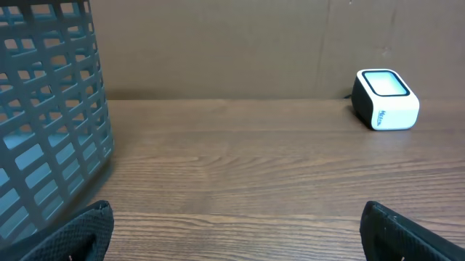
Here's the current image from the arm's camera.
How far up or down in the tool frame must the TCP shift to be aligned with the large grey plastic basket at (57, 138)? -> 0.047m down
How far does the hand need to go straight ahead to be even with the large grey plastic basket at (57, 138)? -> 0.154m
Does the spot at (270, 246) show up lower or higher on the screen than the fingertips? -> lower
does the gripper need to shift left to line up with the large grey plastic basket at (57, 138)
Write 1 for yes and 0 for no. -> 1
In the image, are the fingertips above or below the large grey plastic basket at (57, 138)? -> below
